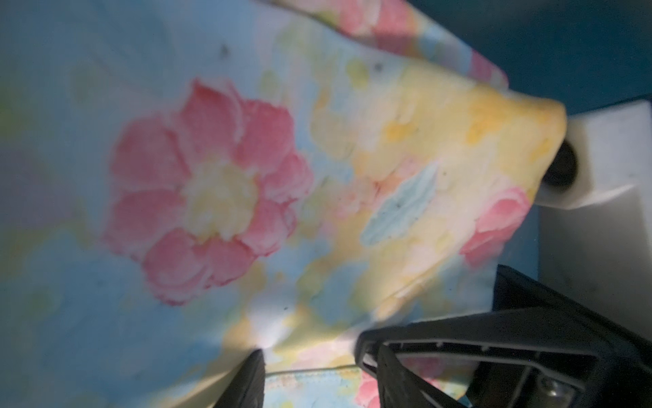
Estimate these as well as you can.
Operator: I want to know how far the surface at [120, 226] is from the surface at [503, 162].
Robot: 12.4 centimeters.
Operator: Compare the surface at [331, 272] with the surface at [55, 140]: which one is closer to the camera?
Robot: The surface at [55, 140].
Operator: Along the viewing direction, how far away is the surface at [408, 208]?
Robot: 8.5 centimeters.
Operator: Roughly how far is the surface at [254, 158] from the surface at [408, 208] in the actual scene?
Robot: 5.6 centimeters.
